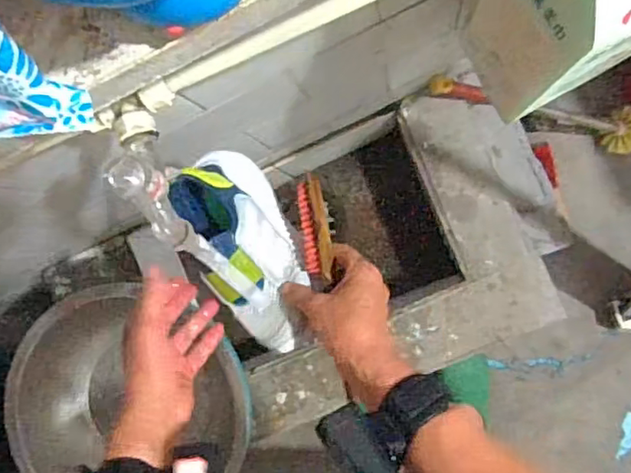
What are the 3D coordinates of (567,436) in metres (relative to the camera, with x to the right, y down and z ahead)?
(0.497, 0.395, 1.160)

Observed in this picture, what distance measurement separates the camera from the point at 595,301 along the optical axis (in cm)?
115.9

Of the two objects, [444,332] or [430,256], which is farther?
[430,256]

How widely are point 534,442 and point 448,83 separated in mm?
730

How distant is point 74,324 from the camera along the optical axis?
0.947m

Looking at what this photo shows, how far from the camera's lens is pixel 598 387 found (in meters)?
1.152

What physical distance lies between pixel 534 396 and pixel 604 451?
16.7cm

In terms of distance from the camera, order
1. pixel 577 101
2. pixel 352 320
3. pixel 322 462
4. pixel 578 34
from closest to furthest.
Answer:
pixel 578 34, pixel 352 320, pixel 322 462, pixel 577 101

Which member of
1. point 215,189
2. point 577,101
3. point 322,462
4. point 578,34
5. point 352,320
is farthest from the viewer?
point 577,101

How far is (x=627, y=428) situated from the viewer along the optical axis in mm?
1143

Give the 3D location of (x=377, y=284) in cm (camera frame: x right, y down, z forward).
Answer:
(5.4, 4.2, 51.3)

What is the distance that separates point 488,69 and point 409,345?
1.786 ft

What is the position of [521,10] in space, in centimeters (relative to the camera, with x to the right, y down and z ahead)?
(14.7, -16.2, 42.0)

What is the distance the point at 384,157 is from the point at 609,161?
0.423 meters

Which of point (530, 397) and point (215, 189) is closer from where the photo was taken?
point (215, 189)

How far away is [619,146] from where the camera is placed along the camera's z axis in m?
1.087

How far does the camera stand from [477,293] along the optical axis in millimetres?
950

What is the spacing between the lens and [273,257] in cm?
54.8

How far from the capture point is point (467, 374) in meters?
1.162

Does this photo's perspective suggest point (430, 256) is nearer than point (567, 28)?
No

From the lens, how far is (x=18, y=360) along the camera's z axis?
914 mm

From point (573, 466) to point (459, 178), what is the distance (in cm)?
64.3

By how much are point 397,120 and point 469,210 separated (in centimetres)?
19.0
